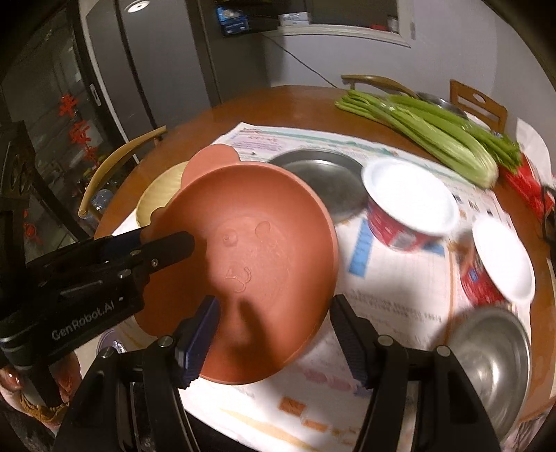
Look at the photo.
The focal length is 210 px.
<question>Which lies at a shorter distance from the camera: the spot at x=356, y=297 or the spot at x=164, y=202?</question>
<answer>Pretty sure it's the spot at x=356, y=297.</answer>
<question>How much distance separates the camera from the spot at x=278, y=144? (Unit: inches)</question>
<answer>Roughly 13.3in from the viewpoint.</answer>
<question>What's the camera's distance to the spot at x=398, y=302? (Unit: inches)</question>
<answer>Depth: 6.3in.</answer>
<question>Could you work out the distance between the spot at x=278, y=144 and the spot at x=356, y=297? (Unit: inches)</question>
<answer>11.0in</answer>
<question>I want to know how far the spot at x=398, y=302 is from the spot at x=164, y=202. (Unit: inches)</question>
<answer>12.1in or so.</answer>
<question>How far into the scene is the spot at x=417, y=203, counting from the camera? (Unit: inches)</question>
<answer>7.8in.</answer>
